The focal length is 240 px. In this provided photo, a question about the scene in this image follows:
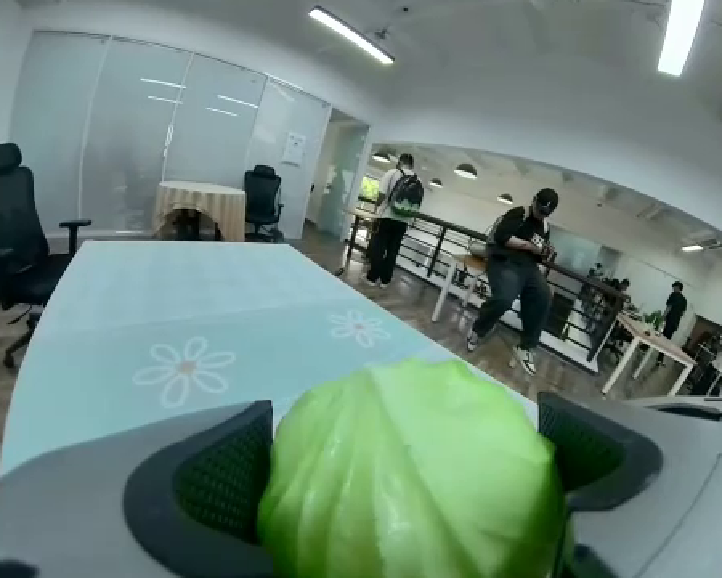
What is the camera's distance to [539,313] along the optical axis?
4.963 ft

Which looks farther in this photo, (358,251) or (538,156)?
(358,251)

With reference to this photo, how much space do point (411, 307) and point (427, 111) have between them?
10.284ft

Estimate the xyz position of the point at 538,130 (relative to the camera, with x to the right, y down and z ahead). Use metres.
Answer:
(2.098, -1.984, 2.159)

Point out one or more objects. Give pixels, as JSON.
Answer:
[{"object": "round green cabbage", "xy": [411, 511]}]

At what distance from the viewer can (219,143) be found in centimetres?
266.1

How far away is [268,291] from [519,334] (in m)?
2.939

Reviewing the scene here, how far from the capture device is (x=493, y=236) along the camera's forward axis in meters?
1.924

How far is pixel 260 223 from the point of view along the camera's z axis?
3.089 meters

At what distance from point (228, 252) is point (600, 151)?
3.509 meters

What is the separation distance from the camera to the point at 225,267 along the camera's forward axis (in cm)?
70.4

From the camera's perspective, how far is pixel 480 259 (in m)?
2.193

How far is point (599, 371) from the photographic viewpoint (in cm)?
202.2

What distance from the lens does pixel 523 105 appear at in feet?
7.250

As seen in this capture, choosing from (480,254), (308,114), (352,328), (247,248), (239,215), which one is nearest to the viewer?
(352,328)

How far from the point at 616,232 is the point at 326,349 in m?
4.549

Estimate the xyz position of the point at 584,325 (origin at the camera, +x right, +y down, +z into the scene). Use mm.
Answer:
(3158, 536, 2556)

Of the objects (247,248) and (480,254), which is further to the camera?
(480,254)
